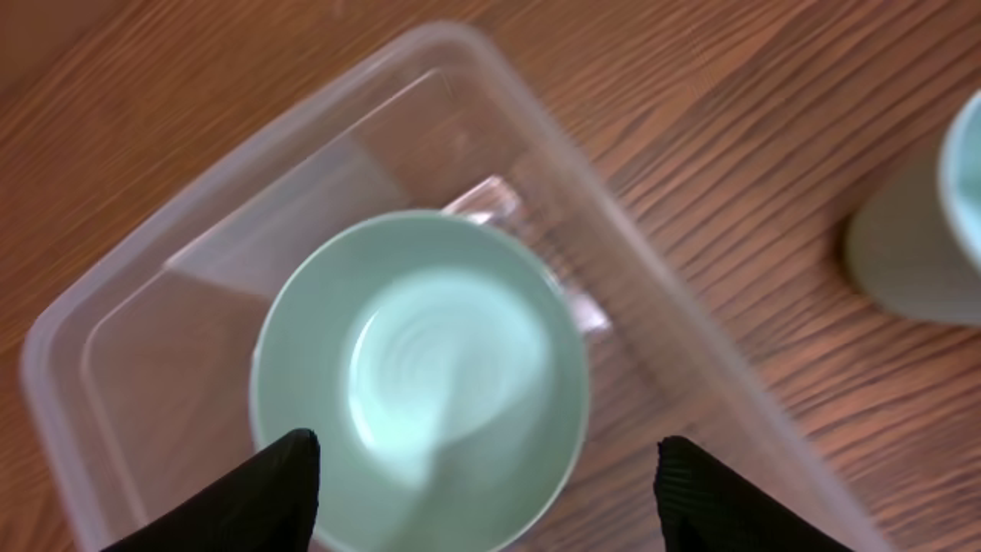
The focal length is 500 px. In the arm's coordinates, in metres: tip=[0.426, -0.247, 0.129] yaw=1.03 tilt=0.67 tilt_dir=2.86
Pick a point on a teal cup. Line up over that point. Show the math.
Teal cup: pixel (420, 359)
Spot straight below the gripper: (541, 412)
Offset right in the picture ≈ -0.053 m
Offset up in the picture ≈ 0.020 m
Picture right, in the arm's axes = (cos(yaw), sin(yaw)) = (cos(1.03), sin(1.03)) = (0.515, 0.857)
Picture up, in the arm's axes = (-sin(yaw), cos(yaw)) = (-0.857, 0.515)
Move = offset right * picture right + offset up * picture up = -0.053 * (0.515, 0.857) + 0.020 * (-0.857, 0.515) = (-0.044, -0.035) m
Goal = tip + move = (0.426, -0.247) + (-0.044, -0.035) = (0.382, -0.282) m
Distance to move = sqrt((-0.044)^2 + (-0.035)^2) = 0.056 m
Lined up already (within 0.02 m)? 0.056 >= 0.02, so no
